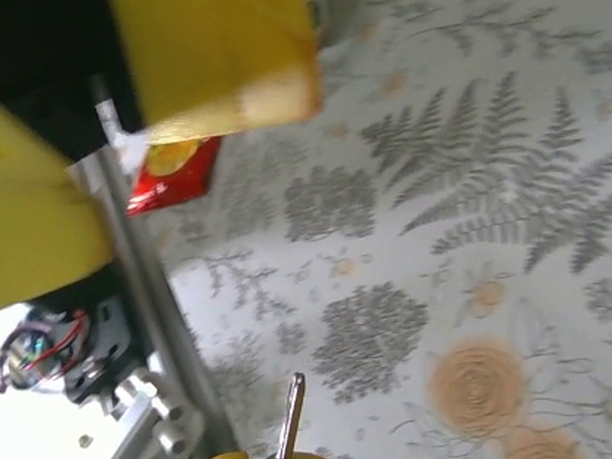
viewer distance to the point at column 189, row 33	11.6 centimeters
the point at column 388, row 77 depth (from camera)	36.3 centimeters
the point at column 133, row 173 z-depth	48.5 centimeters
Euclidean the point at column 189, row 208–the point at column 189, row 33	30.9 centimeters
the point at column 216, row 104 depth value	12.4 centimeters
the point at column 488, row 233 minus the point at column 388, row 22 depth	-11.3 centimeters
